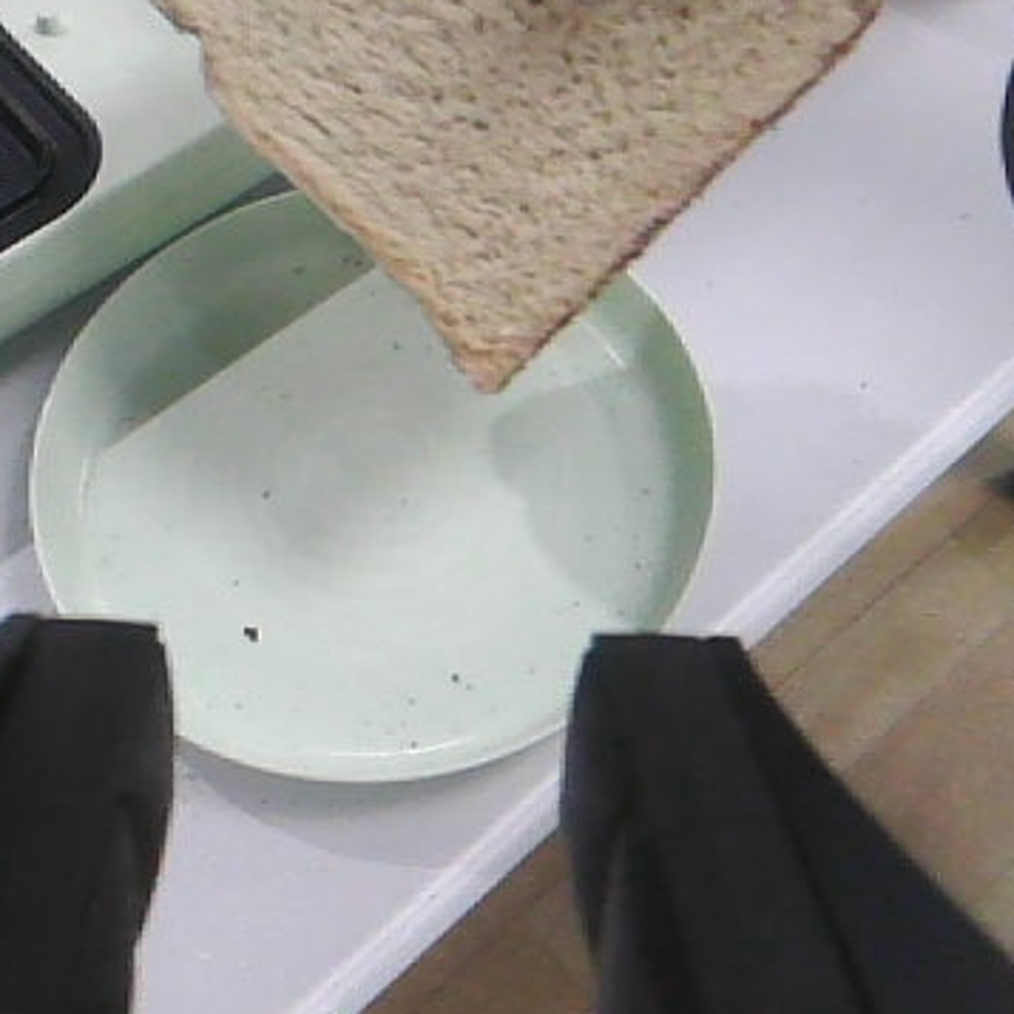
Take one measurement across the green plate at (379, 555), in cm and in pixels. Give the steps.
Actual size ≈ 17.9 cm
Opposite edges: (40, 420), (683, 585)
Apparent size = sqrt((683 - 40)^2 + (585 - 420)^2) = 664 px
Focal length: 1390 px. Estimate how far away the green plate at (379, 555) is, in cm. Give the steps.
Distance = focal length * actual size / apparent size = 1390 * 17.9 / 664 = 37.5 cm
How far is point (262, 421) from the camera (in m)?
0.40
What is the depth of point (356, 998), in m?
0.33
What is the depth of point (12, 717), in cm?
9.8
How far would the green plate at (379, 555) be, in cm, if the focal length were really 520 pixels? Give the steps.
Distance = focal length * actual size / apparent size = 520 * 17.9 / 664 = 14.0 cm
